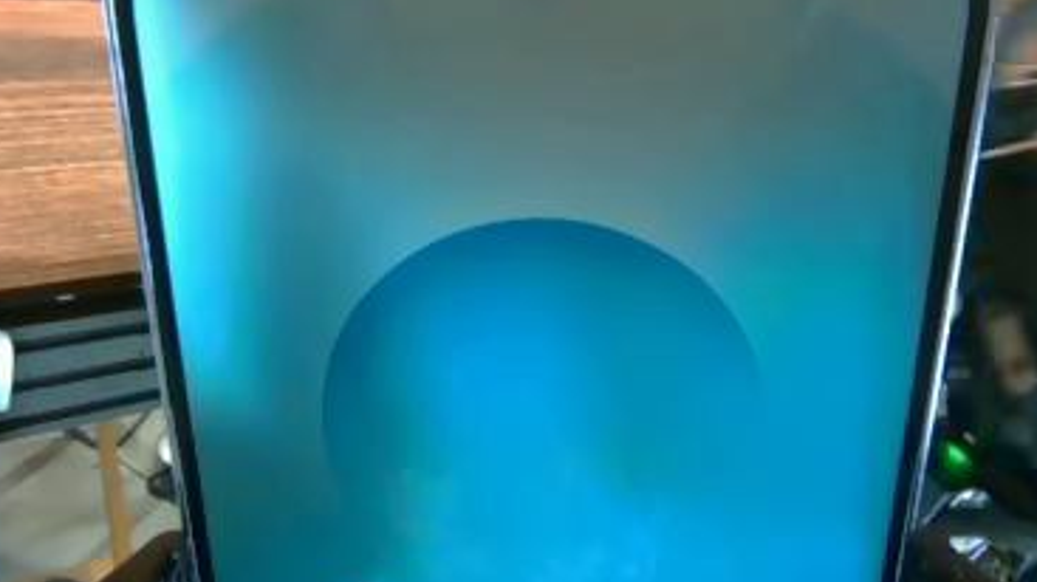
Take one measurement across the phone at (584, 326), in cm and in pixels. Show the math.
True span ≈ 6.8 cm
Edge pixels: (156, 326), (942, 326)
Apparent span = 942 − 156 = 786 px
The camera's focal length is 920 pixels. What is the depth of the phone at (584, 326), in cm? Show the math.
Depth = focal length × true span ÷ apparent span = 920 × 6.8 ÷ 786 = 8.0 cm
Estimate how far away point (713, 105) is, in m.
0.073
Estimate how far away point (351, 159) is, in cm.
7.4
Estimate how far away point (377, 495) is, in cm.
8.4
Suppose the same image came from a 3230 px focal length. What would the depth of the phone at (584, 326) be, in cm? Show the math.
Depth = focal length × true span ÷ apparent span = 3230 × 6.8 ÷ 786 = 27.9 cm
